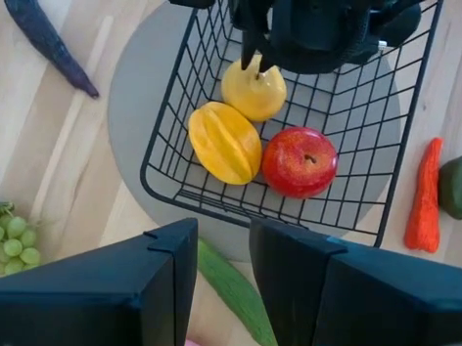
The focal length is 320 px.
Tap the cucumber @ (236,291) on its right side, camera view. Does the cucumber end up farther or closer, relative to the purple eggplant? -> Closer
Someone behind the camera has a finger on the cucumber. Should I tell them to slide it right or left to reach the purple eggplant? -> Left
